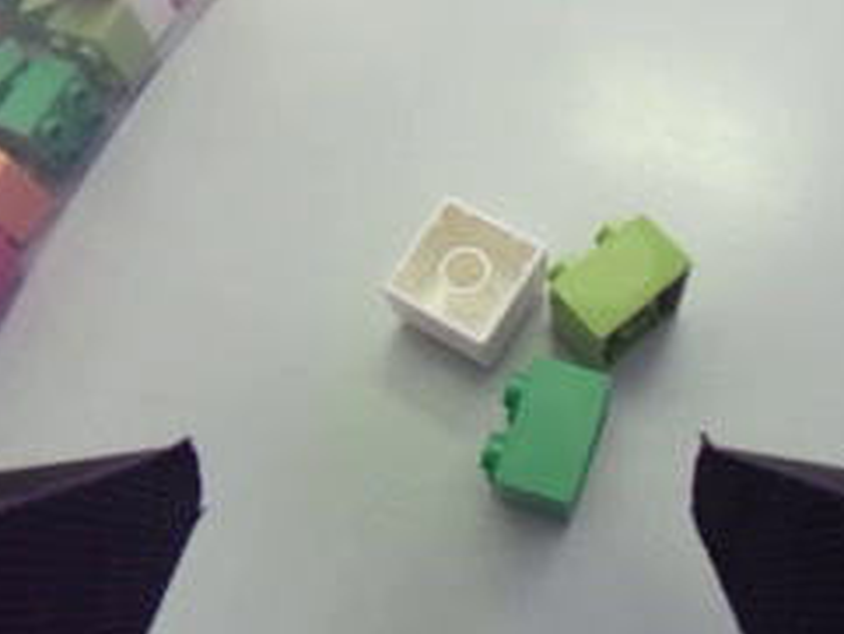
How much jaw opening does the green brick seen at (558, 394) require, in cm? 2.0
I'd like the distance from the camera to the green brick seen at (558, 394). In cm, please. 18.1
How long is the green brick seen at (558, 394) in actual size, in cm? 3.3
